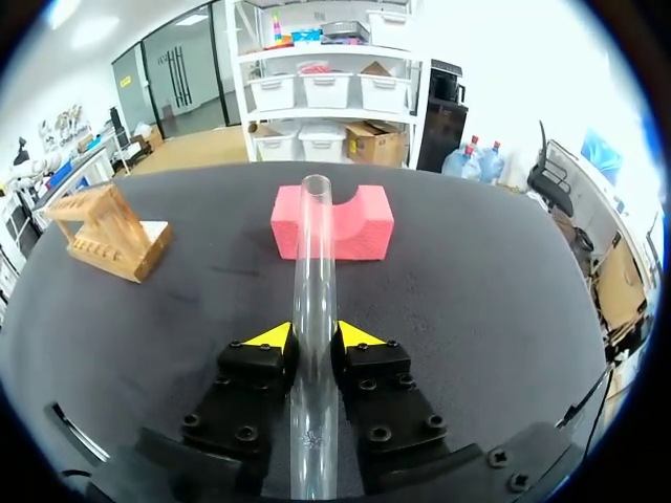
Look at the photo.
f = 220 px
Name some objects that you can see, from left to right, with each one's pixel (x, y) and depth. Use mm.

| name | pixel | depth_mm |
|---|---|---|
| cardboard box | [155, 139] | 2662 |
| white plastic storage bin | [274, 92] | 1099 |
| white plastic storage bin | [278, 141] | 1361 |
| white plastic storage bin | [322, 141] | 1321 |
| white plastic storage bin | [323, 90] | 1058 |
| pink foam block | [363, 225] | 144 |
| cardboard box | [371, 141] | 1242 |
| white plastic storage bin | [380, 93] | 1014 |
| blue water jug | [459, 163] | 1134 |
| blue water jug | [492, 163] | 1315 |

